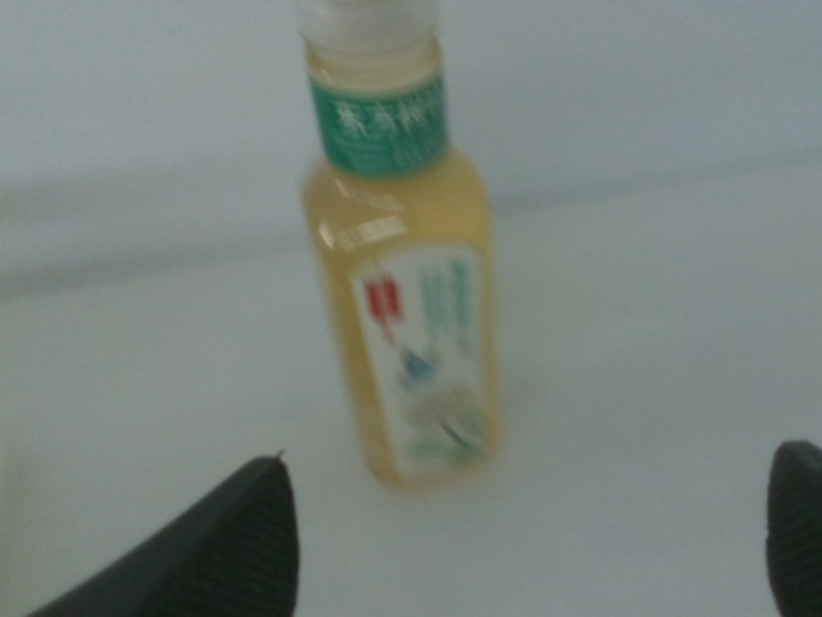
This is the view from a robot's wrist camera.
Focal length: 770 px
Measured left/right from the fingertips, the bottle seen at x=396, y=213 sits 3.8cm to the left.
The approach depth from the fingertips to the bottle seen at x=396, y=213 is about 13.6cm.
